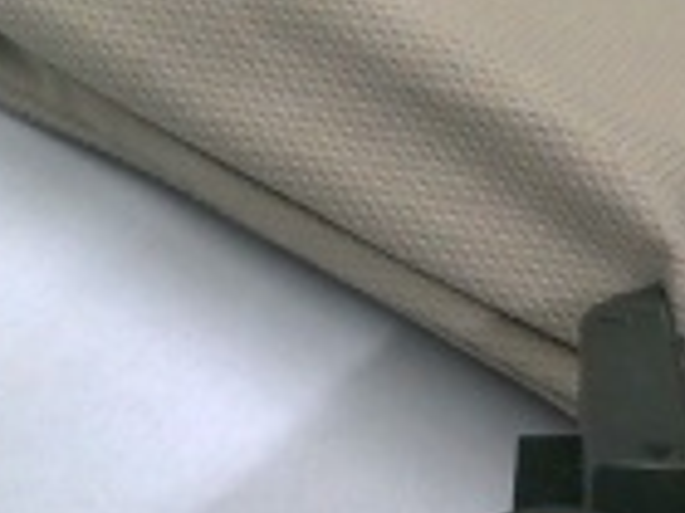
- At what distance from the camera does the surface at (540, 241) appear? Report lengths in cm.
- 10.8 cm
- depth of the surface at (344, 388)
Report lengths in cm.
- 12.3 cm
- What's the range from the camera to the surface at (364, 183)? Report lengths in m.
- 0.108 m
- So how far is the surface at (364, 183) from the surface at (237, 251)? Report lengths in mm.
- 19 mm
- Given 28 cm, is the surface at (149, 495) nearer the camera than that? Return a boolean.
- true
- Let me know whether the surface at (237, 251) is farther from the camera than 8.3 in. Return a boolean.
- false
